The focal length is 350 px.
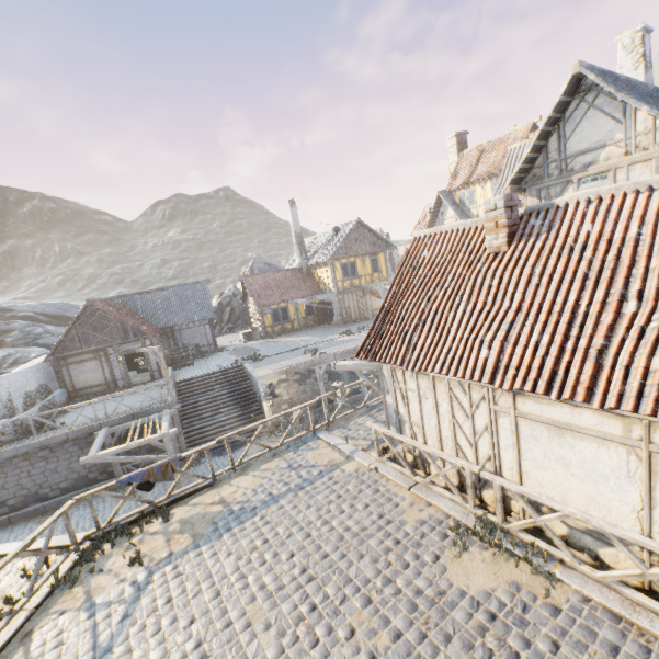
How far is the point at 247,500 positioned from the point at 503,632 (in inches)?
242

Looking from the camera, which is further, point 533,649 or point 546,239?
point 546,239

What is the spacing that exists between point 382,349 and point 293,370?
12.6 m

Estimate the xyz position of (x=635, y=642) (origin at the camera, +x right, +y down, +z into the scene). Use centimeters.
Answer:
(407, 416, 472)

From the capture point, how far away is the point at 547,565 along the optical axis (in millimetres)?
5919

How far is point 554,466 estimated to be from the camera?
5946 millimetres

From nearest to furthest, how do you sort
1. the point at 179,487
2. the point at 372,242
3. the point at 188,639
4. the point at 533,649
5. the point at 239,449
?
1. the point at 533,649
2. the point at 188,639
3. the point at 179,487
4. the point at 239,449
5. the point at 372,242

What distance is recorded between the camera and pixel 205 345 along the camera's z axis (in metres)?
28.7

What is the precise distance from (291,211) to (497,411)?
30957 mm

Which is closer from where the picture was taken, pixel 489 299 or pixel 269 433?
pixel 489 299

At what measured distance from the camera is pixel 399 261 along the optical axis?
149 ft

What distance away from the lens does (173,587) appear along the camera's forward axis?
682 cm

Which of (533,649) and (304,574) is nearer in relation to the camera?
(533,649)

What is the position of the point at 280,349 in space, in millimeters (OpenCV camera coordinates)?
(-3723, 1481, 26364)

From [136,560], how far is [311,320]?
88.3ft

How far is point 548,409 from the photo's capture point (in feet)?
19.0

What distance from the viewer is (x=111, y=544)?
318 inches

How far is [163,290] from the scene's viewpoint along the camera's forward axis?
29.3 meters

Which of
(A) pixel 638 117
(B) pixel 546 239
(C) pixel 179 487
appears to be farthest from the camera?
(C) pixel 179 487

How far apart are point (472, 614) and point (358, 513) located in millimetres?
2983

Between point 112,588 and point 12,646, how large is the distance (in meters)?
1.57

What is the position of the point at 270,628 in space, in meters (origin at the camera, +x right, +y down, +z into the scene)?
(-0.97, 4.88, 5.71)

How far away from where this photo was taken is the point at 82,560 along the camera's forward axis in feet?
25.2
